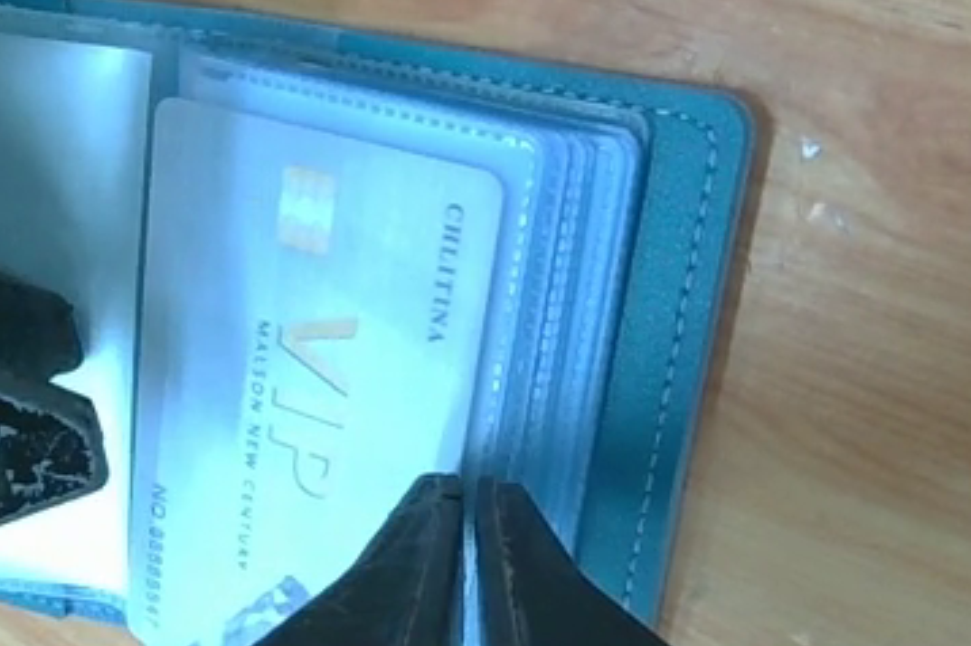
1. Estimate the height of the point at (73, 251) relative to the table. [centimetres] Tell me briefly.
Relative to the table, the height of the point at (73, 251) is 1.6 centimeters.
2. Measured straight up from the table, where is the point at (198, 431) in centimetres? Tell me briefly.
Relative to the table, the height of the point at (198, 431) is 1.5 centimeters.
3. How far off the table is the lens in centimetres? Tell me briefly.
The lens's height over the table is 13.9 centimeters.
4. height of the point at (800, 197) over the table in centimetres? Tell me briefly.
Measured up from the table, the point at (800, 197) is at 0.0 centimeters.
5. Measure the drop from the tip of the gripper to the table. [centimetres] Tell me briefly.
The fingertips are 1.8 centimeters off the table.
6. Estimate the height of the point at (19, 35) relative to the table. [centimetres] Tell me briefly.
Measured up from the table, the point at (19, 35) is at 1.8 centimeters.
